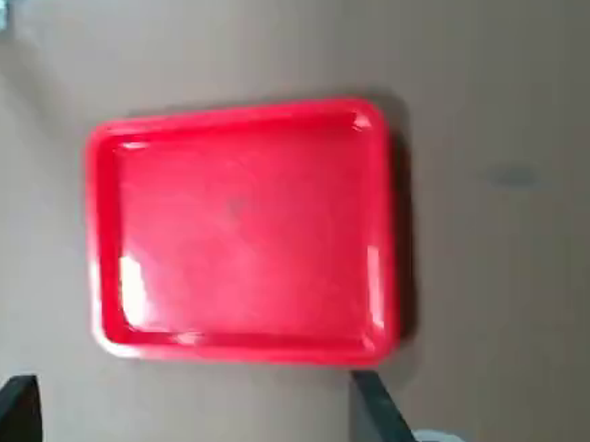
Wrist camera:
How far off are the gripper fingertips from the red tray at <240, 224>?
Roughly 42.5 cm

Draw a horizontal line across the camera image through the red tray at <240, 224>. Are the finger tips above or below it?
Below

